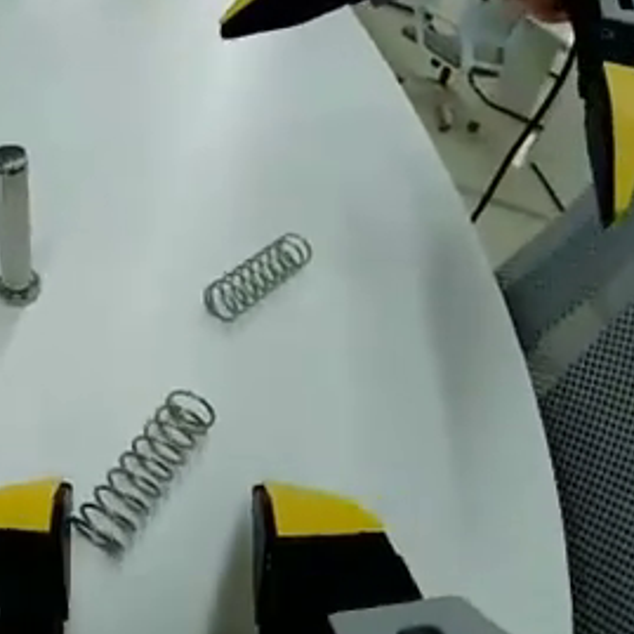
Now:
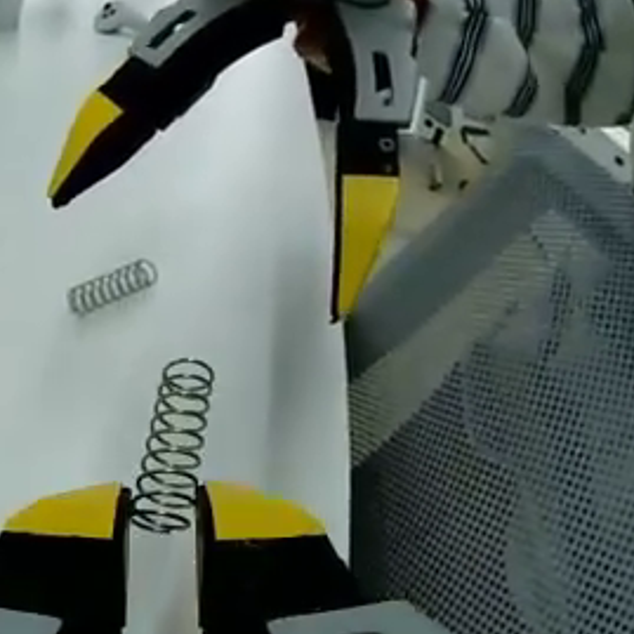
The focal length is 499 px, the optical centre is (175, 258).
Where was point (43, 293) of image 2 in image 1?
[158, 292]
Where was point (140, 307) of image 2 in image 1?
[295, 300]
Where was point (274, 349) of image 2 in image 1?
[456, 344]
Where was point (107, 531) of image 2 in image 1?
on the gripper
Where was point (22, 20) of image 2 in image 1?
out of view
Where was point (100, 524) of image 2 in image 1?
on the gripper
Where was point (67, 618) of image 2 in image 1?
on the gripper
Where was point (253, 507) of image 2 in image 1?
on the gripper
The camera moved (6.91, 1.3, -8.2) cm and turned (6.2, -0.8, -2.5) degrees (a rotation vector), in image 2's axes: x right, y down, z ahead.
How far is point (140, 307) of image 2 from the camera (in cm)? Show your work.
Match in image 1: (295, 300)
Lens distortion: small
Corrected for the turn = (295, 300) rotated by (-6.2, 0.8, 2.5) degrees = (301, 361)
Parallax in x = 301 - 140 = 161 px
Pixels from centre = 301 - 175 = 126 px
Depth = (focal length · move right - pixels from centre · move ahead) / parallax = (499 · 6.91 - 126 · (-8.2)) / 161 = (3448.09 - (-1033.2)) / 161 = 4481.29 / 161 = 27.8 cm
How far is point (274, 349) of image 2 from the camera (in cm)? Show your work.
Match in image 1: (456, 344)
Lens distortion: too large to triangulate
Estimated depth ≈ 26.6 cm
